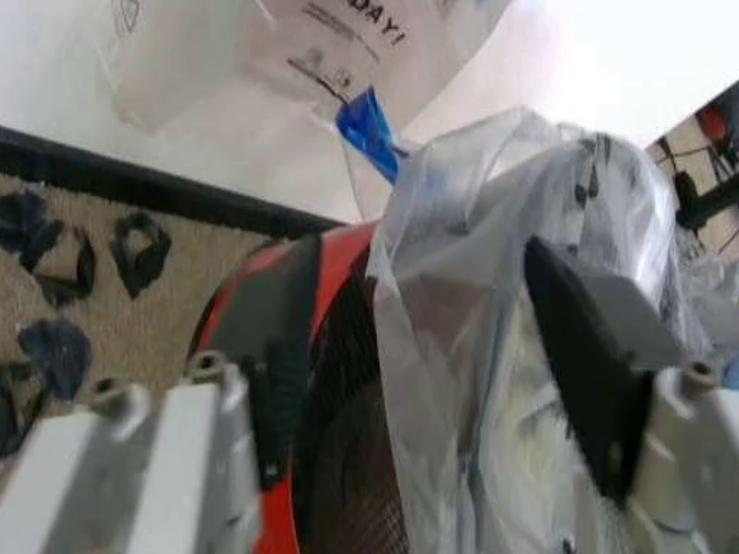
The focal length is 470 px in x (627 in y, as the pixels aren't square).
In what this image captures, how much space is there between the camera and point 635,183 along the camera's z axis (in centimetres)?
21.6

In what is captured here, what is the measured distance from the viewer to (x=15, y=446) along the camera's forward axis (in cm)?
41.3

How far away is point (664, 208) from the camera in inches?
8.97

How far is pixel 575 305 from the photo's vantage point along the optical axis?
105 millimetres

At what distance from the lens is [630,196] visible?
0.215 m

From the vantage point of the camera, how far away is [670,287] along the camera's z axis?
0.244 metres

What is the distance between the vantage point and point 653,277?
0.753 ft

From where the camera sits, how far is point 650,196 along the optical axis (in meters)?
0.221
